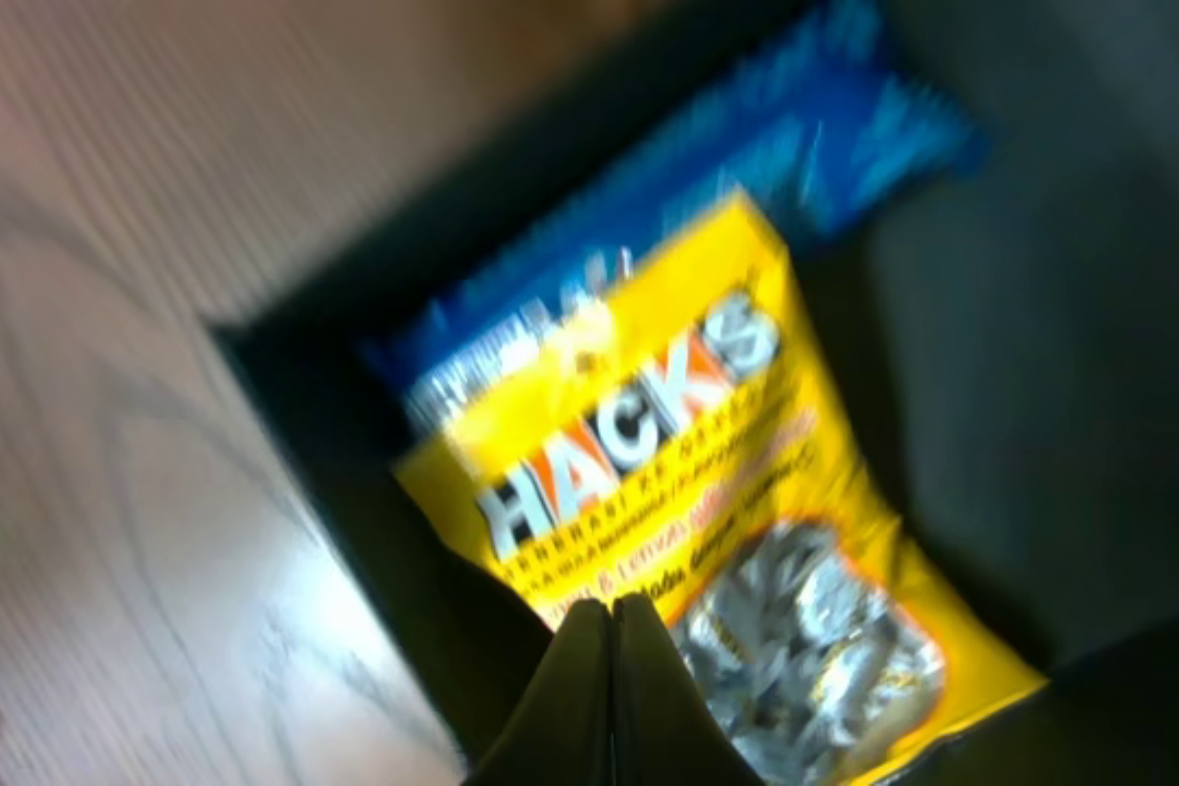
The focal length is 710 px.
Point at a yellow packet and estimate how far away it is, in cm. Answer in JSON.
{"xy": [647, 470], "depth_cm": 17.3}
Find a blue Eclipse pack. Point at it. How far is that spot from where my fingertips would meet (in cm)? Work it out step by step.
Where the fingertips would meet: pixel (599, 649), depth ≈ 9.5 cm
Blue Eclipse pack: pixel (813, 129), depth ≈ 16.5 cm
Forward = object depth - fingertip depth = 16.5 - 9.5 = 7.0 cm
Right of the fingertips ≈ 5.0 cm
Down from the fingertips ≈ -9.6 cm
Total distance = √(forward² + right² + down²) = √(7.0² + 5.0² + (-9.6)²) = 12.9 cm
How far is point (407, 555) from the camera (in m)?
0.175
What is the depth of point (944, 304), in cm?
20.1
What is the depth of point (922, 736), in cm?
17.8
